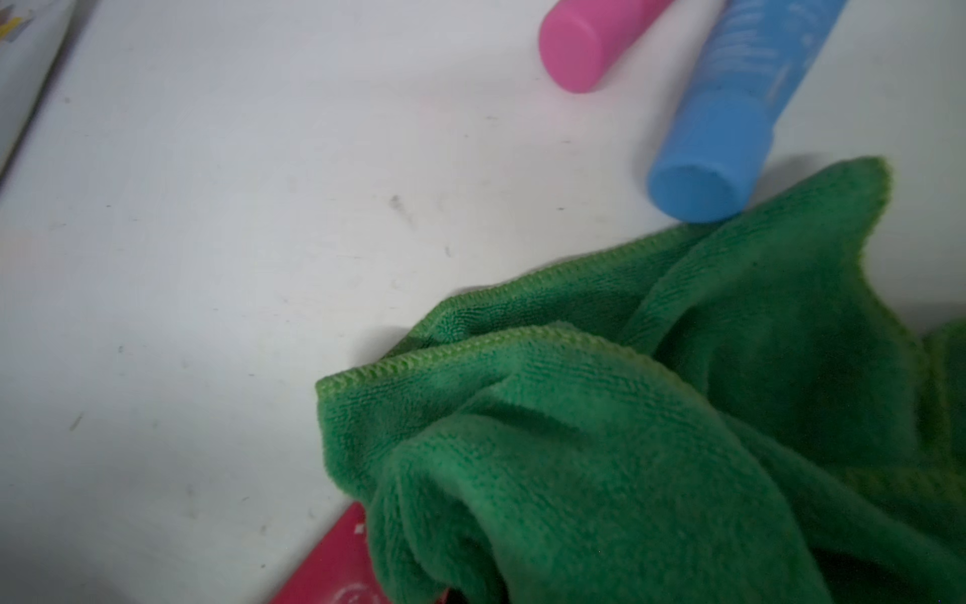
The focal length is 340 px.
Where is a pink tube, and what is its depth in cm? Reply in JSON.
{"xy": [588, 30], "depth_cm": 11.2}
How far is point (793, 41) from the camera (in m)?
0.103
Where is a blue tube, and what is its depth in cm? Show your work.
Position in the image: (766, 41)
Opposite edges: (693, 76), (778, 117)
Size in pixels = √((778 − 693)² + (117 − 76)²) = 94 px
Actual size ≈ 2.7 cm
Distance = focal length × actual size ÷ size in pixels = 340 × 2.7 ÷ 94 = 9.8 cm
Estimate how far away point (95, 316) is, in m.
0.157
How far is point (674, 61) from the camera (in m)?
0.129
